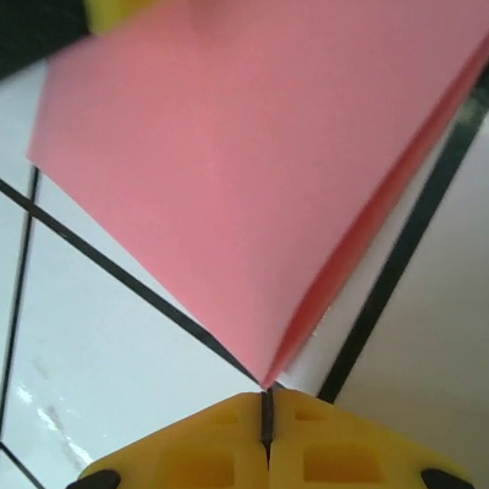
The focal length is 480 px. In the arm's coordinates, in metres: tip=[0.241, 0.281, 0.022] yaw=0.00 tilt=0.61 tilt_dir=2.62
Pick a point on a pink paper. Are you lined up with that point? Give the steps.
Pink paper: pixel (242, 132)
Going straight down, the gripper lands at: (299, 391)
Error right in the image ≈ -0.012 m
Error up in the image ≈ 0.055 m
Image right, in the arm's axes = (cos(yaw), sin(yaw)) = (cos(0.00), sin(0.00)) = (1.000, 0.000)
Image up, in the arm's axes = (-sin(yaw), cos(yaw)) = (0.000, 1.000)
Move = error right × image right + error up × image up = -0.012 × (1.000, 0.000) + 0.055 × (0.000, 1.000) = (-0.012, 0.055) m
New position = tip + move = (0.241, 0.281) + (-0.012, 0.055) = (0.229, 0.336) m
Distance to move = √((-0.012)² + 0.055²) = 0.056 m
Lined up (within 0.02 m)? 0.056 ≥ 0.02, so no
